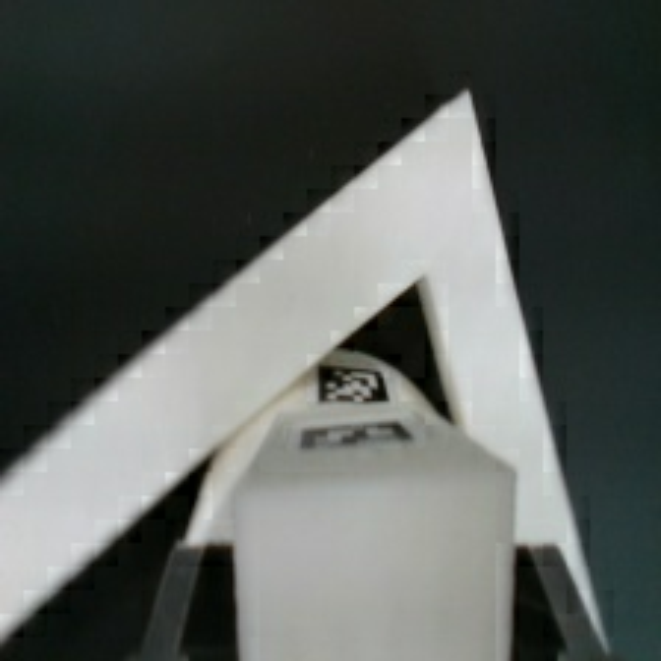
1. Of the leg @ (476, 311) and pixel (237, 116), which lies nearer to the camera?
The leg @ (476, 311)
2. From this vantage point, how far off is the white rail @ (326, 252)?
Around 4.9 in
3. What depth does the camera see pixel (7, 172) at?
Around 5.9 in
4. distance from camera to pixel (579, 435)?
Around 6.3 in
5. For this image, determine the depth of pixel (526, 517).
Around 5.2 in
